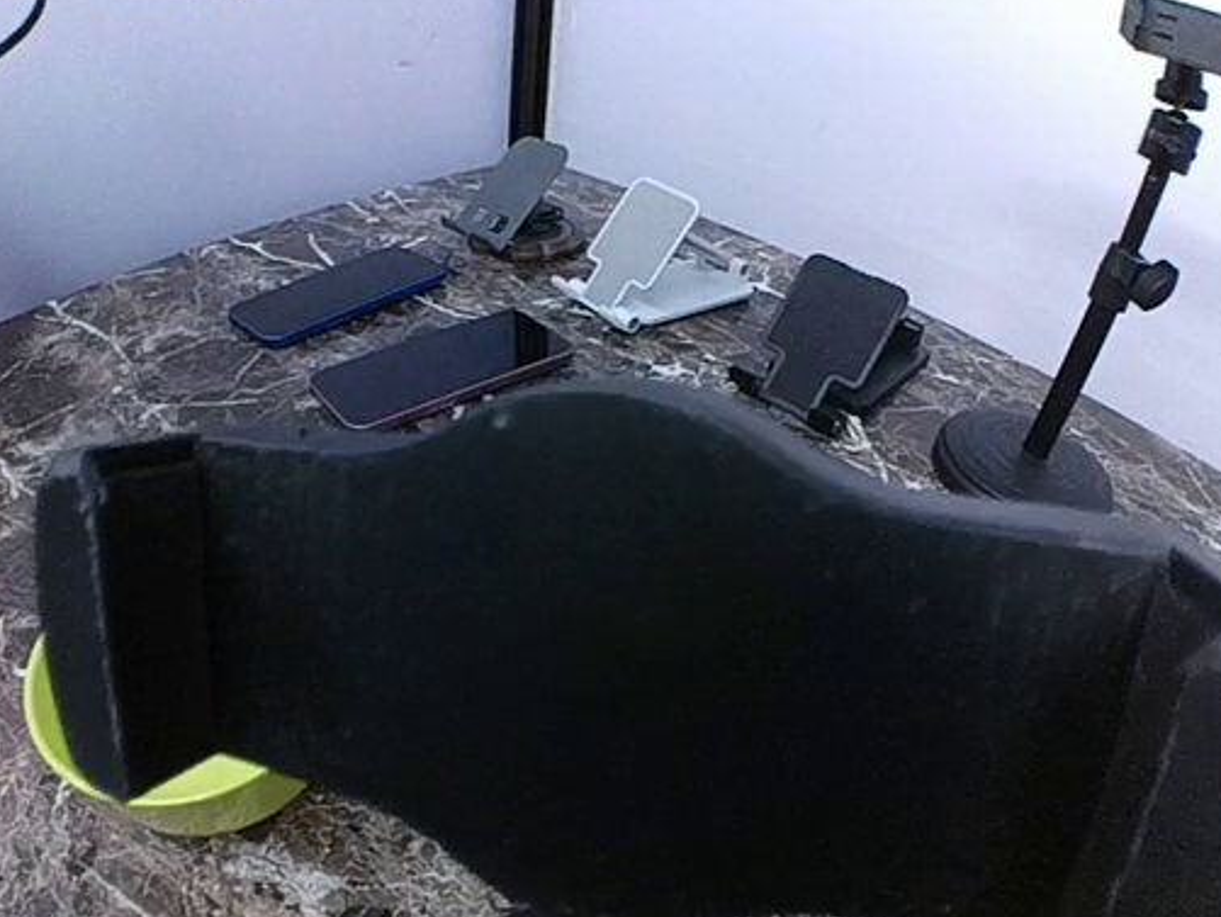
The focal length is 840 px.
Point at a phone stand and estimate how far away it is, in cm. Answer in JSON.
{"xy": [643, 285], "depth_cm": 51.2}
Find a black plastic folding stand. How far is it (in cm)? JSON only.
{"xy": [730, 679], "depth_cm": 4.6}
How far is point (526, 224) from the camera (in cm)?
62.5
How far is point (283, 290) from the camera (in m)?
0.521
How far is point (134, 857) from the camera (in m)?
0.227
